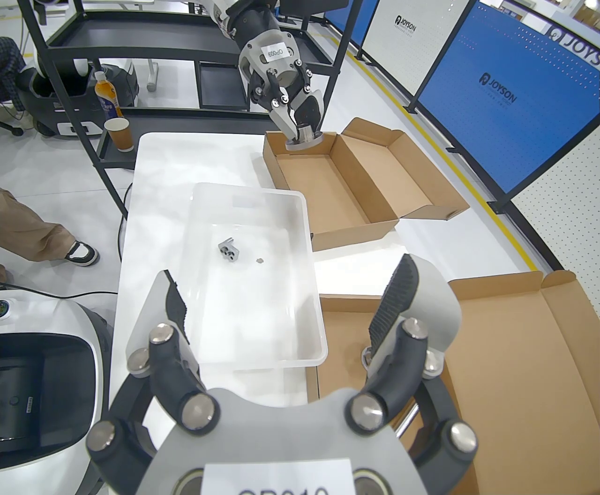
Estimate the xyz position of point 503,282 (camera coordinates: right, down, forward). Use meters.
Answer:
(0.344, 0.061, 0.347)

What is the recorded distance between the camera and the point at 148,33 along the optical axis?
2.030 ft

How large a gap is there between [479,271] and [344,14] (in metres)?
3.669

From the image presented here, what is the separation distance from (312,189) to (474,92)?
219.2 centimetres

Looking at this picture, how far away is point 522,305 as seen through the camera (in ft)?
1.096

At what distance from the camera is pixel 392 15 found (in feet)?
7.411

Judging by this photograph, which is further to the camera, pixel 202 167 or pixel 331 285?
pixel 202 167

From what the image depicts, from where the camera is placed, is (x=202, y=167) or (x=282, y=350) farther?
(x=202, y=167)

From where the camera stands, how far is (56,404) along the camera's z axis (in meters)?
0.482

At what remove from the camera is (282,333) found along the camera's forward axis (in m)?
0.367

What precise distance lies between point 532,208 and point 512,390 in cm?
193.2

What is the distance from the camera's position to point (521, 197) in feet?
5.096

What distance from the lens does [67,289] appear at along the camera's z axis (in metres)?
0.942

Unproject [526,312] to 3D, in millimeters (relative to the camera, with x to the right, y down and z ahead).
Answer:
(370, 106, 329)

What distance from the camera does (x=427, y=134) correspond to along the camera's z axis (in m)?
2.197

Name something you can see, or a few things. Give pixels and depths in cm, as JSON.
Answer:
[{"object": "bottle", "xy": [105, 95], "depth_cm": 73.9}, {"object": "paper cup", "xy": [117, 134], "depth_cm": 75.0}, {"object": "black rack", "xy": [139, 48], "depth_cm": 55.7}]

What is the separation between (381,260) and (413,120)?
252.5 cm

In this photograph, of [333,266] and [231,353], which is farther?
[333,266]
